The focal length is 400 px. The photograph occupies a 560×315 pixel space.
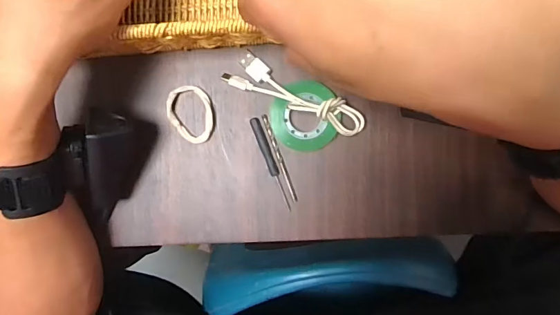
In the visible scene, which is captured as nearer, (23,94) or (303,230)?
(23,94)

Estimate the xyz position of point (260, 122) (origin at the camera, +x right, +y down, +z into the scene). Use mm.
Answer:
(-15, -28, 314)

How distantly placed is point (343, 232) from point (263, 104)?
123 millimetres

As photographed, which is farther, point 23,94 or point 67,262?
point 67,262

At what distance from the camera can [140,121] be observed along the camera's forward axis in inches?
12.62

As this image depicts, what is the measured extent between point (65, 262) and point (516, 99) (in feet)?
0.924

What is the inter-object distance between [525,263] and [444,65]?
422 mm

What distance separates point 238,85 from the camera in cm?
30.6

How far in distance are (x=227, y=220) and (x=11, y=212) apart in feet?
0.480

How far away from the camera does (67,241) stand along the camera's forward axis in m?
0.272

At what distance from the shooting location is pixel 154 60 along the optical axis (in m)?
0.313

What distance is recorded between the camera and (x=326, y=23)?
0.156 meters

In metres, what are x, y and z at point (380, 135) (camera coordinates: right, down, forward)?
(0.080, -0.018, 0.315)

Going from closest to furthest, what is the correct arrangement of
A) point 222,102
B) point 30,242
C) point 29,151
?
1. point 29,151
2. point 30,242
3. point 222,102

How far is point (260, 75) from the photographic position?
306 mm

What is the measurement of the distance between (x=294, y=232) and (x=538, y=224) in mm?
193

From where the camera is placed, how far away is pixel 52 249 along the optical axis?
0.862ft

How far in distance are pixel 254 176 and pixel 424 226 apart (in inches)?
5.65

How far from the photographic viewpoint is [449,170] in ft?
1.043

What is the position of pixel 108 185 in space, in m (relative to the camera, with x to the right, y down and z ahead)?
(-0.125, 0.020, 0.288)

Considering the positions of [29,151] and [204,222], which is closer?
[29,151]

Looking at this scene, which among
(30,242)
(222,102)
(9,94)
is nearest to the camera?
(9,94)

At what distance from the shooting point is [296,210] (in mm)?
320
